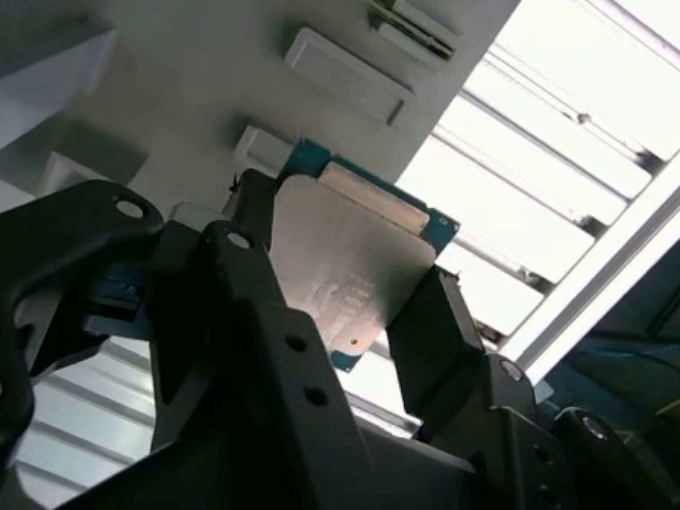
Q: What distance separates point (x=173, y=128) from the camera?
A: It's 273 mm away.
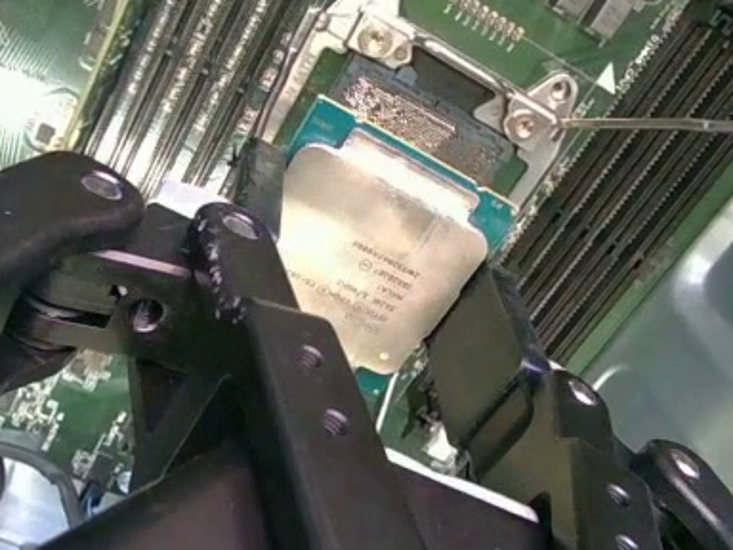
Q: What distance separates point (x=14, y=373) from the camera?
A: It's 92 mm away.
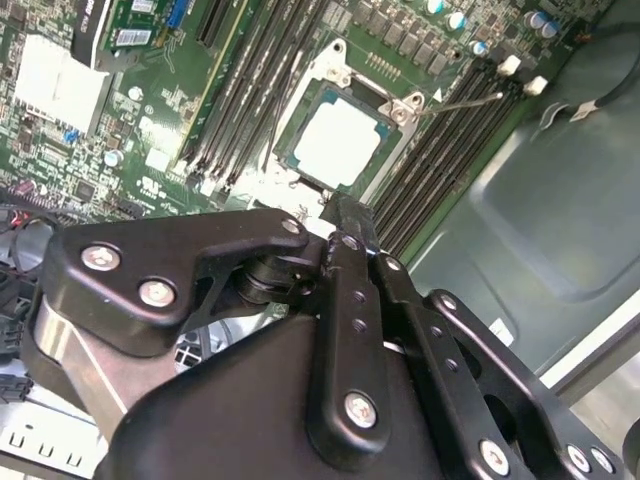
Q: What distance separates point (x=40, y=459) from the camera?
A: It's 267 mm away.
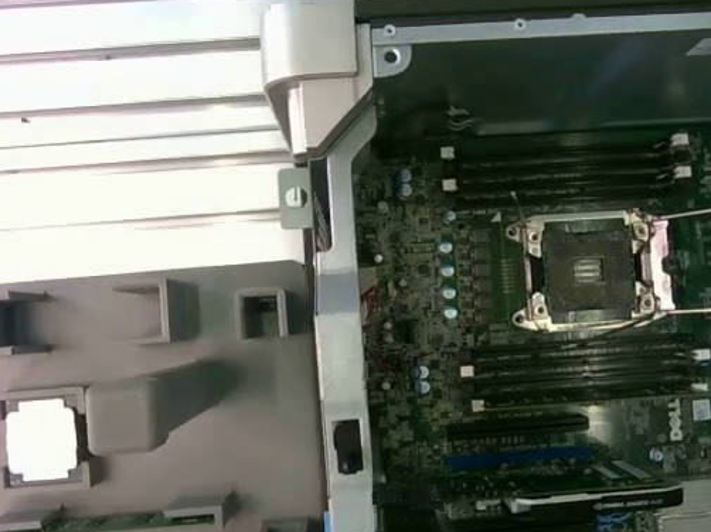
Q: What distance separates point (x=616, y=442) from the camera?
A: It's 348 mm away.
